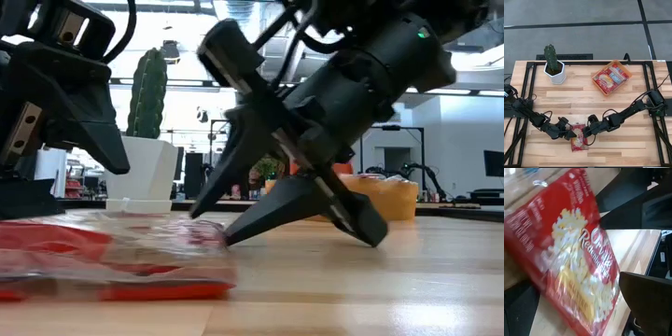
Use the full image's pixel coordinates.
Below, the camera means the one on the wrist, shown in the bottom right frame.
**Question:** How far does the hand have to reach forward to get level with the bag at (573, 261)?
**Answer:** Approx. 11 mm.

